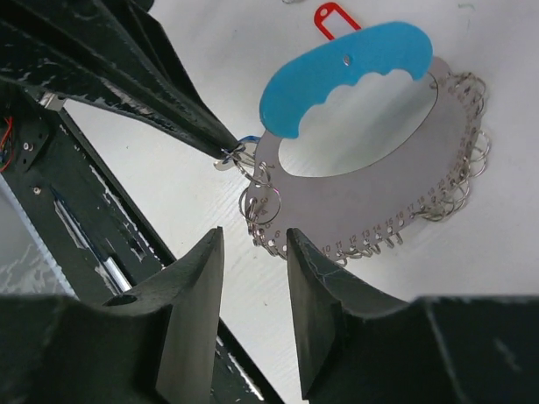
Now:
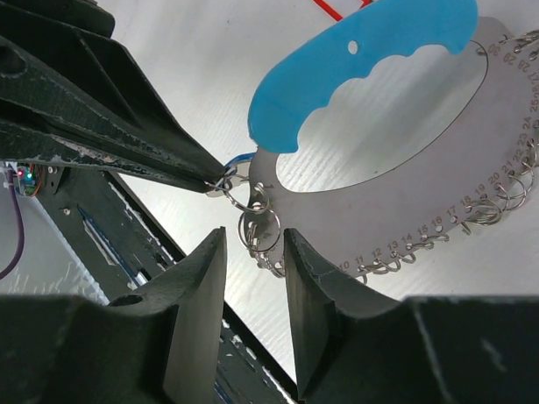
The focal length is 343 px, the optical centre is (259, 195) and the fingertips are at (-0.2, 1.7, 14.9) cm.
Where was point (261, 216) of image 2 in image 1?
[262, 191]
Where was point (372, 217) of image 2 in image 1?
[350, 206]
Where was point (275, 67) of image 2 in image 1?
[286, 65]
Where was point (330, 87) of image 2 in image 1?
[328, 88]
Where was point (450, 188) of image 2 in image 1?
[410, 187]
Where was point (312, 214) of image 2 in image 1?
[305, 196]
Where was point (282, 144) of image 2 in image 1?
[286, 129]
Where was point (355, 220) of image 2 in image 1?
[337, 206]
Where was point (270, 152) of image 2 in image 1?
[275, 136]
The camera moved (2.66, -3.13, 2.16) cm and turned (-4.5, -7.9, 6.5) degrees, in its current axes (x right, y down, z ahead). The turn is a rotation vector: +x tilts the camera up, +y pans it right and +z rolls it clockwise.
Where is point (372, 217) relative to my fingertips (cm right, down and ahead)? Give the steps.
In image 1: (350, 206)
Lens distortion: small
With the camera's turn undone = (350, 206) rotated by (4.5, 7.9, -6.5) degrees = (402, 165)
Parallax in y = 165 - 217 = -52 px
Pixels from centre = 165 - 195 = -30 px
Depth = (focal length * move down - pixels from centre * move ahead) / parallax = (343 * (-3.13) - (-30) * 2.16) / (-52) = (-1073.59 - (-64.8)) / (-52) = -1008.79 / (-52) = 19.4 cm
Right of the camera = (x - centre x) * depth / focal length = (372 - 259) * 19.4 / 343 = 6.4 cm
Down from the camera = (y - centre y) * depth / focal length = (217 - 195) * 19.4 / 343 = 1.2 cm
Offset = (right, down, depth) - fingertips = (6.4, 1.2, 19.4) - (-0.2, 1.7, 14.9) = (6.6, -0.5, 4.5) cm
Between the fingers? no
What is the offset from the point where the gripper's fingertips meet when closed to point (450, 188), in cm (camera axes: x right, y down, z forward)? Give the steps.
In image 1: (410, 187)
Lens distortion: small
With the camera's turn undone = (410, 187) rotated by (4.5, 7.9, -6.5) degrees = (468, 137)
Parallax in y = 137 - 188 = -51 px
Pixels from centre = 137 - 195 = -58 px
Depth = (focal length * move down - pixels from centre * move ahead) / parallax = (343 * (-3.13) - (-58) * 2.16) / (-51) = (-1073.59 - (-125.28)) / (-51) = -948.31 / (-51) = 18.6 cm
Right of the camera = (x - centre x) * depth / focal length = (450 - 259) * 18.6 / 343 = 10.4 cm
Down from the camera = (y - centre y) * depth / focal length = (188 - 195) * 18.6 / 343 = -0.4 cm
Offset = (right, down, depth) - fingertips = (10.4, -0.4, 18.6) - (-0.2, 1.7, 14.9) = (10.6, -2.1, 3.7) cm
Between the fingers? no
